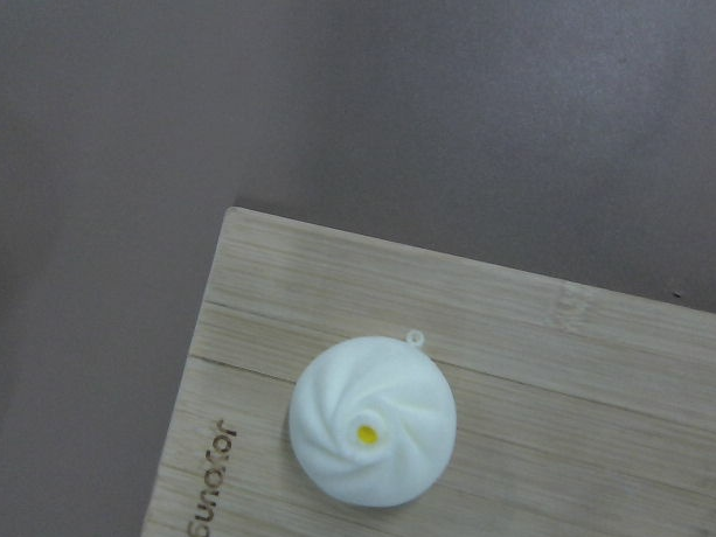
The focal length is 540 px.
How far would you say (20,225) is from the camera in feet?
0.84

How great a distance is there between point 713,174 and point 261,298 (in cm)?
19.1

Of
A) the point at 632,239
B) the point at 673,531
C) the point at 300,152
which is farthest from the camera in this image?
the point at 300,152

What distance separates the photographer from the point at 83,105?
0.841ft

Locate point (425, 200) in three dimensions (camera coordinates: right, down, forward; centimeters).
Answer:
(2.9, -2.9, 23.2)

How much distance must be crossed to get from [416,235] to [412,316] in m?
0.04

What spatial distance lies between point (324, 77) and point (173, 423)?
0.530 feet

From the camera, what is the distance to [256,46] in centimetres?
24.8

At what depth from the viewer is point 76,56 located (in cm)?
25.9

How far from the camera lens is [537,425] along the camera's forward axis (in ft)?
0.66

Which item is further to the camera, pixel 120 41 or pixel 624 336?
pixel 120 41

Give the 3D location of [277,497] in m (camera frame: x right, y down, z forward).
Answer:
(-0.031, 0.090, 0.211)

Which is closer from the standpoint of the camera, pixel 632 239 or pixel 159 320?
pixel 632 239

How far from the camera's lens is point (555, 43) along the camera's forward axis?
0.23 metres

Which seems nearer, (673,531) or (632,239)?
(673,531)

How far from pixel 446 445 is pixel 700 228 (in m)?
0.14

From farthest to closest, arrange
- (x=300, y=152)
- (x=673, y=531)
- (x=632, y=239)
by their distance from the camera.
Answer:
(x=300, y=152)
(x=632, y=239)
(x=673, y=531)

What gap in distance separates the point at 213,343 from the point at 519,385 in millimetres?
122

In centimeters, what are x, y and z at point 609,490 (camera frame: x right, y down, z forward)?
(9.2, 8.1, 19.6)

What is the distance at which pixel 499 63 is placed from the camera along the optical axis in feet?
0.77

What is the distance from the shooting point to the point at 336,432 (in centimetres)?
17.4

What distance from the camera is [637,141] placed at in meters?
0.22

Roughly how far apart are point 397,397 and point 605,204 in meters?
0.12
